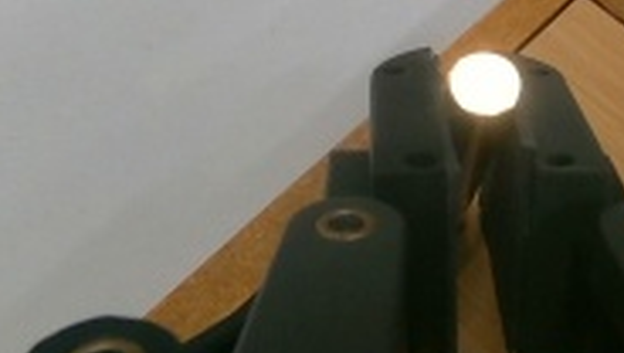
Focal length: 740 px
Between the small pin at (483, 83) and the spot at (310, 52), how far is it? 6.8cm
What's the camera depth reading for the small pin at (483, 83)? 9.6cm
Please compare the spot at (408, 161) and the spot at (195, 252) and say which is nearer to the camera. the spot at (408, 161)
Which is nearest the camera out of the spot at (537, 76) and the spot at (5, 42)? the spot at (537, 76)
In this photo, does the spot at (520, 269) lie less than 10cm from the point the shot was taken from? yes
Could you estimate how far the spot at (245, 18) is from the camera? 16.1cm
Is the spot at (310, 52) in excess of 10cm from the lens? yes
